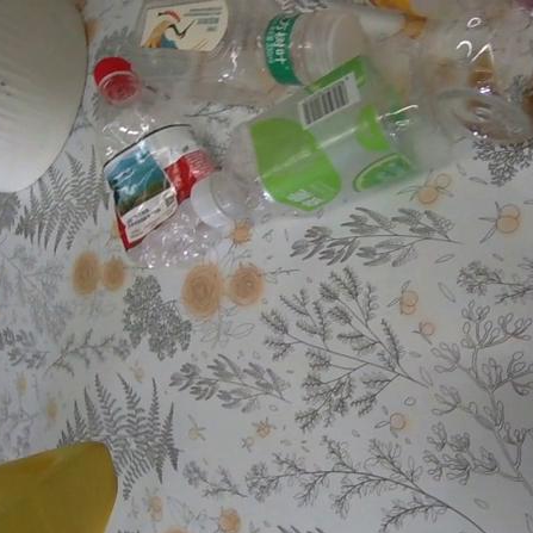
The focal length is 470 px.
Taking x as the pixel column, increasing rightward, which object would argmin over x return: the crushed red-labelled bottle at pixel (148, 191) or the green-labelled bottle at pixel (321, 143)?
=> the crushed red-labelled bottle
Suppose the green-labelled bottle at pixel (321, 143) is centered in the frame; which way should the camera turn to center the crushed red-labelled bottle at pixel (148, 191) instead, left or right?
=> left
